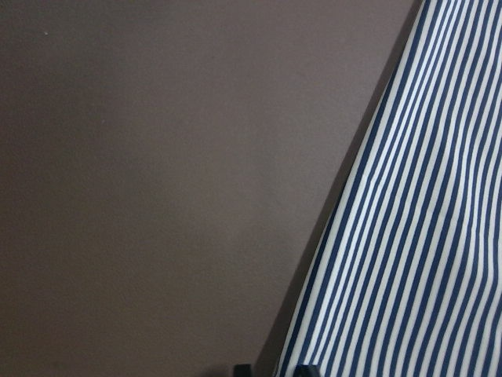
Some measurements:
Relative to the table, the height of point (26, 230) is 0.0 cm.
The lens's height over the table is 16.6 cm.
